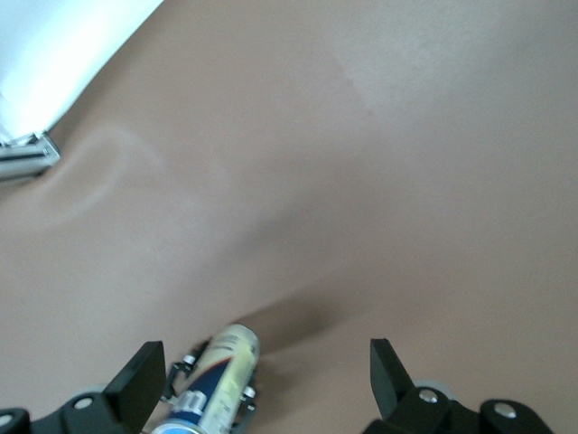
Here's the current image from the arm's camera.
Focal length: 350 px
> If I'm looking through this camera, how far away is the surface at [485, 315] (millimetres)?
510 mm.
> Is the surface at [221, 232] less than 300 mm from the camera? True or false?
False.
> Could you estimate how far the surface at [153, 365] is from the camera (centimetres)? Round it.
14 cm.
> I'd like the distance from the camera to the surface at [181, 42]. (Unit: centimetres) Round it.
47 cm.
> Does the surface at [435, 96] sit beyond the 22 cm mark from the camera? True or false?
True.
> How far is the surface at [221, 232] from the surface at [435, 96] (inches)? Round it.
14 in.
